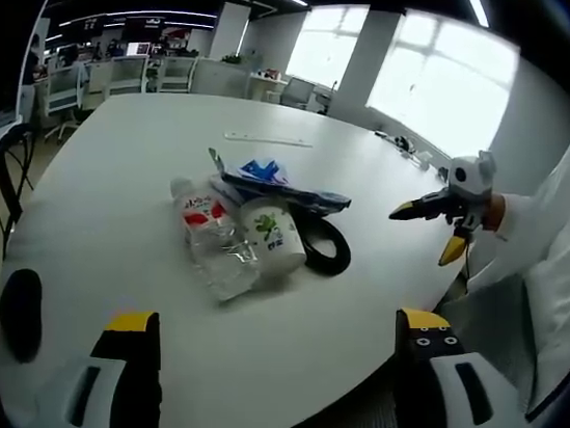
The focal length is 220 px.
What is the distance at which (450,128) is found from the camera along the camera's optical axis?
5.885 ft

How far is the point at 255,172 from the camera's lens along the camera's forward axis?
416 mm

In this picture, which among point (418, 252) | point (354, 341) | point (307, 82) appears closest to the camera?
point (354, 341)

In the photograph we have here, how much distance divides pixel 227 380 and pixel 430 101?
9.579 ft

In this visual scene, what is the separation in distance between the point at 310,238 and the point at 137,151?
0.391 meters

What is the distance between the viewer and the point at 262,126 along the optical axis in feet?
2.331

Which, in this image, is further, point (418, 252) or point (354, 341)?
point (418, 252)

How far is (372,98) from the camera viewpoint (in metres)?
2.596

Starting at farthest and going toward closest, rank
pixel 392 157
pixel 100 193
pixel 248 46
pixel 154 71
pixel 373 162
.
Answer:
pixel 248 46, pixel 154 71, pixel 392 157, pixel 373 162, pixel 100 193

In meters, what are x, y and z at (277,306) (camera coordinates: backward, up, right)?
(-0.225, -0.102, -0.007)

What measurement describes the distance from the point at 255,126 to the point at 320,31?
4115 mm

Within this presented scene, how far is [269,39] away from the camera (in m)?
4.323

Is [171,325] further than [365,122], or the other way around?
[365,122]

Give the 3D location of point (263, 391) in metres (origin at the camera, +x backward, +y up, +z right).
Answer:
(-0.147, -0.157, -0.018)

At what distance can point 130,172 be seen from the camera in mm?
313

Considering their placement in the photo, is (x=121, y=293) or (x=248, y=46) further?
(x=248, y=46)

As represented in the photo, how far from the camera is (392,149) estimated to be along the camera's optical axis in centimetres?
134.7

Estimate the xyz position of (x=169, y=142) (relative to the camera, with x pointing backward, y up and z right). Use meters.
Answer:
(-0.437, 0.166, -0.264)

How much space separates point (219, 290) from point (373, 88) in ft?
10.544

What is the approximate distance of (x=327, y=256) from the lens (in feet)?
1.027

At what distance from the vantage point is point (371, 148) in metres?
1.050

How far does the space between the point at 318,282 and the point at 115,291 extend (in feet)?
0.793

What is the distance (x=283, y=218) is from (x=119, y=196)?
0.253 metres
